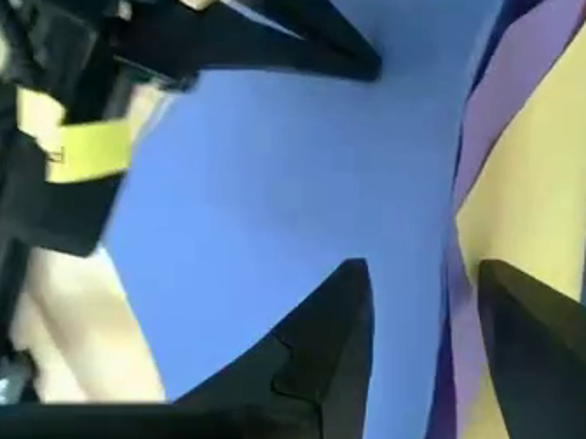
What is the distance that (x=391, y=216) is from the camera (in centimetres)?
21.7

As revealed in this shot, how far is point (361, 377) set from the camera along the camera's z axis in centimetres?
8.2

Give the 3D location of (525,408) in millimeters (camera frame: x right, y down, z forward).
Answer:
(34, 27, 79)

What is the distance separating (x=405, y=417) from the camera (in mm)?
213

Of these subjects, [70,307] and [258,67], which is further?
[70,307]

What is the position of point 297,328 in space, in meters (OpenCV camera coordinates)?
(0.001, 0.014, 0.075)

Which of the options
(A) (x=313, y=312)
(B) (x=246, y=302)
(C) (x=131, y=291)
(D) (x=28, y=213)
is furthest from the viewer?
(C) (x=131, y=291)

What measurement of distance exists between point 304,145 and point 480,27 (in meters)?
0.094

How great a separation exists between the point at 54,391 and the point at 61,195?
31.4 centimetres

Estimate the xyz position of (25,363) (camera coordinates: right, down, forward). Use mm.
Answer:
(-201, 109, 474)

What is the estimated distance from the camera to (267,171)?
270mm

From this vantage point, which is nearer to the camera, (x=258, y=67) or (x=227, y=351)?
(x=258, y=67)

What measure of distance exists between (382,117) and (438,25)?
0.041 metres

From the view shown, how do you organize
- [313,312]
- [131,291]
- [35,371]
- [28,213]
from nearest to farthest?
[313,312], [28,213], [131,291], [35,371]

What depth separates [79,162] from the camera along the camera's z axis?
0.174 meters

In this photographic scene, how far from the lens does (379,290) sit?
0.221 metres

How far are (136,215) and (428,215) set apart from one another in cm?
20.6

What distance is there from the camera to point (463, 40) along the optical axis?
19.3 cm

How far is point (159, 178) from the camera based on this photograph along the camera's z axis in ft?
1.106

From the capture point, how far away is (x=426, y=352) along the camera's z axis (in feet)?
0.677

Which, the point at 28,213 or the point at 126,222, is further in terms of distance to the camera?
the point at 126,222

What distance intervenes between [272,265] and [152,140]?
0.123 meters

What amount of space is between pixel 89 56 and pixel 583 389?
161 millimetres
